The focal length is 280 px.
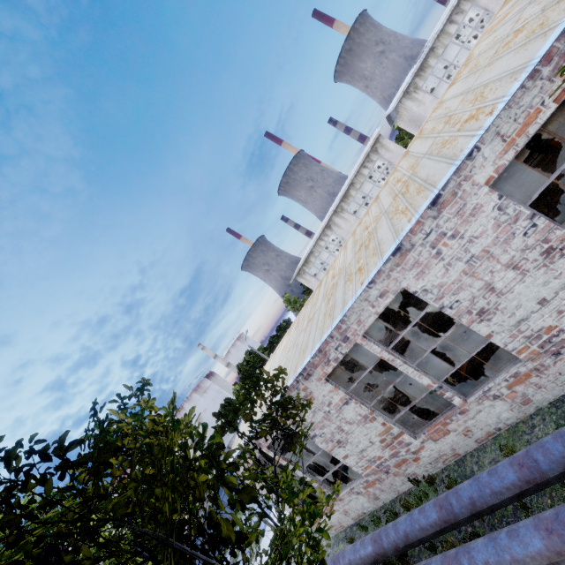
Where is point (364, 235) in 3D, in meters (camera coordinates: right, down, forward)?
(2.84, -1.64, 9.84)

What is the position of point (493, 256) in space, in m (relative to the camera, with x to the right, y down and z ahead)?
(4.35, -0.54, 5.82)

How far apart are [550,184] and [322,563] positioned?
14942 millimetres

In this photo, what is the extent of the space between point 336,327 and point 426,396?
599 cm

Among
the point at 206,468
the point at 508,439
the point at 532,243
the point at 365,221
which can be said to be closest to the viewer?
the point at 206,468

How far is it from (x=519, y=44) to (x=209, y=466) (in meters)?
47.4

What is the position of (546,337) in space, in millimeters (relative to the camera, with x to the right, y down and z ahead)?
(5670, 1187, 6078)

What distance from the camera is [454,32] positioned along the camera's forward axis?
20.7 m

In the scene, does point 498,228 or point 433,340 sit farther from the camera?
point 433,340

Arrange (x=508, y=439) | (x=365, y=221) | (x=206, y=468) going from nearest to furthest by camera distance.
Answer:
1. (x=206, y=468)
2. (x=508, y=439)
3. (x=365, y=221)

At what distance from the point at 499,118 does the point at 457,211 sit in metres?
1.65

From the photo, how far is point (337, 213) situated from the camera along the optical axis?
2828 cm

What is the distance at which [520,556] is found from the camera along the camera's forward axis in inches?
171

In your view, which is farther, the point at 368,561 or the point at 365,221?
the point at 365,221

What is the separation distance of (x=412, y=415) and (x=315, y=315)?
5.46 metres

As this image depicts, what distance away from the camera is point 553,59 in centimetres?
451

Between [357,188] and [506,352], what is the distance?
21433 millimetres

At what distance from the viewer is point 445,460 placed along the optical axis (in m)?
8.15

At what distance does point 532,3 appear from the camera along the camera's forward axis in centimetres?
597

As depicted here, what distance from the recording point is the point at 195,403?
74562 millimetres

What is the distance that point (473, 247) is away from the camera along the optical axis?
5875mm

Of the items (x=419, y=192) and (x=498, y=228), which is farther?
(x=419, y=192)

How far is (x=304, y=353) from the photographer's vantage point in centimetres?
907
